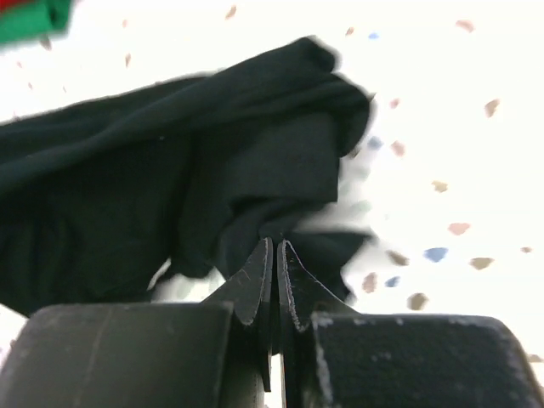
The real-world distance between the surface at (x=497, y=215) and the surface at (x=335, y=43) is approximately 197 millimetres.
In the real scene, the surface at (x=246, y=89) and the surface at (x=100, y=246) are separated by 185 millimetres, point to point.
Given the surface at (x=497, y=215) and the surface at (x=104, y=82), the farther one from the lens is the surface at (x=104, y=82).
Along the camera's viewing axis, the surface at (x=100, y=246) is 293 millimetres out.
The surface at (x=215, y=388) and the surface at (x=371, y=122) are 280 millimetres apart.
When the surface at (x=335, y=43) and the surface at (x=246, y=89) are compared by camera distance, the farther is the surface at (x=335, y=43).
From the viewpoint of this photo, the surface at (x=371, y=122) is 284 millimetres away.
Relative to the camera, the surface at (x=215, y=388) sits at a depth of 34 millimetres.
